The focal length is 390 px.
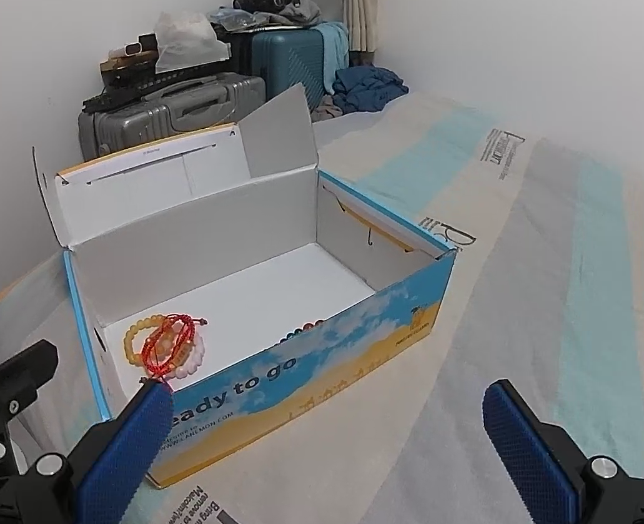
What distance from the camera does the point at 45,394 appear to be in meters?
0.335

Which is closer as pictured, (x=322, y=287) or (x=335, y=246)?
(x=322, y=287)

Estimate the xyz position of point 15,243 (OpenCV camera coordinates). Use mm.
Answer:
(-776, -56, 747)

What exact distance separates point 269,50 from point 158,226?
2.386 feet

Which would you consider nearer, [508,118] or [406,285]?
[406,285]

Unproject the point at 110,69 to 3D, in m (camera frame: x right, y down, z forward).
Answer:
(-0.499, -0.458, 0.726)

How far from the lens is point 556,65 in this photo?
89.9cm

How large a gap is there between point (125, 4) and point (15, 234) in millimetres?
638

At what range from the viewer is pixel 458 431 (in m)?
0.330

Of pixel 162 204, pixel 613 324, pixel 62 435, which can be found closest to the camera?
pixel 62 435

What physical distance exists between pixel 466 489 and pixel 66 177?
673 millimetres

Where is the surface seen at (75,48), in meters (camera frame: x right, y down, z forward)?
(-0.594, -0.519, 0.681)

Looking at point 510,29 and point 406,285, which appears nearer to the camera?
point 406,285

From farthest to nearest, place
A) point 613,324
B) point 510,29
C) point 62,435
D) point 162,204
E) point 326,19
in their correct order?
point 326,19 → point 510,29 → point 162,204 → point 613,324 → point 62,435

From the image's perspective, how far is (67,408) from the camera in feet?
1.060

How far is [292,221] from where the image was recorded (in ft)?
1.708

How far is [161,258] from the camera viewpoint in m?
0.421

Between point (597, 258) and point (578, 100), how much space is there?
634 millimetres

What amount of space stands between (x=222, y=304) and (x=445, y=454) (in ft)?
0.994

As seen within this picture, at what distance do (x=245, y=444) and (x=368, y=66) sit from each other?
3.928ft

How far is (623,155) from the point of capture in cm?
89.6

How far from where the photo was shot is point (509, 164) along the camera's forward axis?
2.883 feet

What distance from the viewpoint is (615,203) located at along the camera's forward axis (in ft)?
2.540
